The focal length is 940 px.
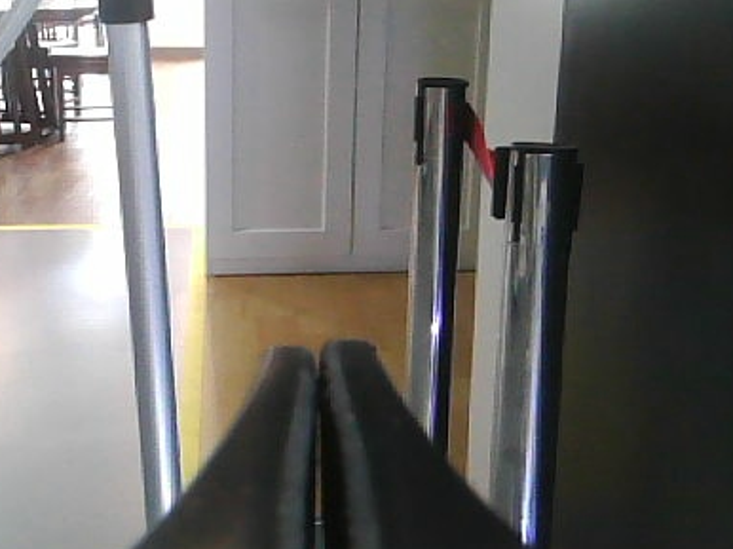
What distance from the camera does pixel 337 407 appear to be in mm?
99

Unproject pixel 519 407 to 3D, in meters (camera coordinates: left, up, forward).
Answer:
(-0.142, -0.122, 0.909)

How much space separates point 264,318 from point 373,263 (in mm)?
440

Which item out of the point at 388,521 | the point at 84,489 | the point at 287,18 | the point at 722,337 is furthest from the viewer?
the point at 287,18

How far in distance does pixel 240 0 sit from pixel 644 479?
1.907m

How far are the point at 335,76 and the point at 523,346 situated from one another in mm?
1849

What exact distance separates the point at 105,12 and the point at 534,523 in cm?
63.2

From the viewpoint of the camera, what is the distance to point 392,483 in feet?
0.279

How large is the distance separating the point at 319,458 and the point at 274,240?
104.28 inches

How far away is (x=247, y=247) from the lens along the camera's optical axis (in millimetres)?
2728

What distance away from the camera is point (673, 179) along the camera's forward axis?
891mm

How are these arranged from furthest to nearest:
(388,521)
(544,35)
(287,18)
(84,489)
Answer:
(287,18)
(84,489)
(544,35)
(388,521)

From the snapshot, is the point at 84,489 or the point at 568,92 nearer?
the point at 568,92

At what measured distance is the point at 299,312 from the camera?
251.7 centimetres

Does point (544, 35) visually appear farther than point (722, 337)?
Yes

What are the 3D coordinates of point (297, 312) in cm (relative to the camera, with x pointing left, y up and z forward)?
(18.5, -10.0, 251.6)

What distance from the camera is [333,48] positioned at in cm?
259.0

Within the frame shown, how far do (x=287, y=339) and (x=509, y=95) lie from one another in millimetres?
1001

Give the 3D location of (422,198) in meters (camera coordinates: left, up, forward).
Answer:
(-0.066, 0.089, 1.105)

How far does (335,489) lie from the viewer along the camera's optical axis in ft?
0.316

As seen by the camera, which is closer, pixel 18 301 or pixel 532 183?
pixel 532 183

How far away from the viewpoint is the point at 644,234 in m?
0.949

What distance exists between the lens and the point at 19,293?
275.1 cm
